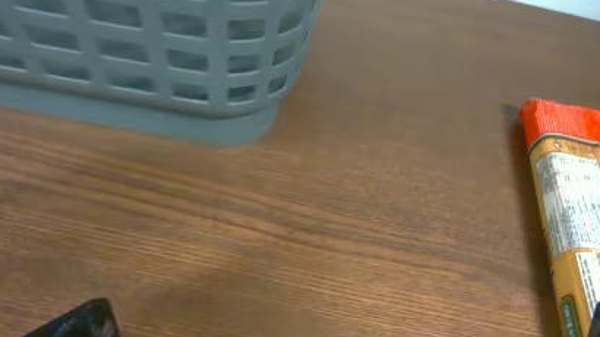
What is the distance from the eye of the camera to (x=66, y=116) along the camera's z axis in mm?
328

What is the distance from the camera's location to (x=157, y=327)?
241 millimetres

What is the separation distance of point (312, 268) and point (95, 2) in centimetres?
17.6

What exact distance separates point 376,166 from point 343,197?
0.130ft

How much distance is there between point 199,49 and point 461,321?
20.2 centimetres

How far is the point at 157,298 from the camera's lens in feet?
0.822

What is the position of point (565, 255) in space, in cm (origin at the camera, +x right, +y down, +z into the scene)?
(15.4, 5.1, 26.1)

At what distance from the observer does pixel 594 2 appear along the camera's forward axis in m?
0.536

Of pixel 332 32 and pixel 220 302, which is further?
pixel 332 32

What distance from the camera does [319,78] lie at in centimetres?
39.6

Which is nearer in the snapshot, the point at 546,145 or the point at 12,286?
the point at 12,286

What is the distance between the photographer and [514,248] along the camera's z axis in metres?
0.292

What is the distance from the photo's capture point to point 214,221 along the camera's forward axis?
286mm

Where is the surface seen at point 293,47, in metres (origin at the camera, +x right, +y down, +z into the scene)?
(-0.003, -0.070, 0.274)

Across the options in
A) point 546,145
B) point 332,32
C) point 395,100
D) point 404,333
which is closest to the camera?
point 404,333

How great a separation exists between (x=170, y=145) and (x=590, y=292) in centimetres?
26.6

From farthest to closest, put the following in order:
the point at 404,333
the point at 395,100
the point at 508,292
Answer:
the point at 395,100
the point at 508,292
the point at 404,333

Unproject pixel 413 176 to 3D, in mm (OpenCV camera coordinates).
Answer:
(80, 6, 327)

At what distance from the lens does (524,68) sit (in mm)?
447

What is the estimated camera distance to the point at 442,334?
249mm

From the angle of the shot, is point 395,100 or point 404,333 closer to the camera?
point 404,333

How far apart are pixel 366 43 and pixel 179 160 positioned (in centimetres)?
22.2

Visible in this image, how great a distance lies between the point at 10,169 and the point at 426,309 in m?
0.255
